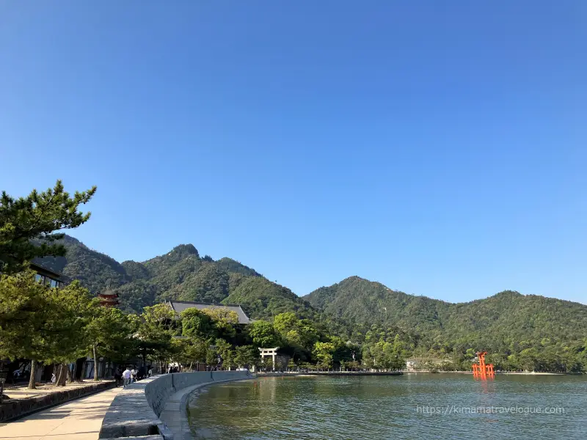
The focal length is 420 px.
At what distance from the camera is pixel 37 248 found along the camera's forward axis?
13.8 m

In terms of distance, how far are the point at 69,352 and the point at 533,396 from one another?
45.3 meters

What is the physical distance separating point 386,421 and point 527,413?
11996mm

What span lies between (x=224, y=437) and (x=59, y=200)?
12.0 meters

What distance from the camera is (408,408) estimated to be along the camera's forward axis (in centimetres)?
3066

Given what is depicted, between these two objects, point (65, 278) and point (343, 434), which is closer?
point (343, 434)

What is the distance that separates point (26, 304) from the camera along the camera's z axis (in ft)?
47.2

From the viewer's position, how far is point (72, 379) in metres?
35.2

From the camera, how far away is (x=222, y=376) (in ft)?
189

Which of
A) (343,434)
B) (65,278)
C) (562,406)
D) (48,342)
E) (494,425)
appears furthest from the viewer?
(65,278)

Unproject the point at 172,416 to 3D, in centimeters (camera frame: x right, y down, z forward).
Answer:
(-657, 1066, 2255)

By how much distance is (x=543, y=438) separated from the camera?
825 inches

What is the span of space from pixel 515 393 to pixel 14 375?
164 feet

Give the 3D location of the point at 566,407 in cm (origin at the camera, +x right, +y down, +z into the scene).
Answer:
(2234, 1537, 3416)

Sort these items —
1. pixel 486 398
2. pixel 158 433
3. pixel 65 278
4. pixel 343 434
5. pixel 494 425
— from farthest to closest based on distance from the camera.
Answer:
pixel 65 278
pixel 486 398
pixel 494 425
pixel 343 434
pixel 158 433

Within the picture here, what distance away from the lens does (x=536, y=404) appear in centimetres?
3588

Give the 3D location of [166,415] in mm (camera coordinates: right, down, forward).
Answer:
(-6991, 10800, 23016)

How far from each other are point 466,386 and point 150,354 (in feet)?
146

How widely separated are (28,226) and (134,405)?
22.8 ft

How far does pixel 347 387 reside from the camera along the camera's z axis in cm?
5200

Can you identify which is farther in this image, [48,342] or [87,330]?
[87,330]

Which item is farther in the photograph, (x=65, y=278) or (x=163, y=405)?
(x=65, y=278)

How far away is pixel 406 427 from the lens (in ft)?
74.1
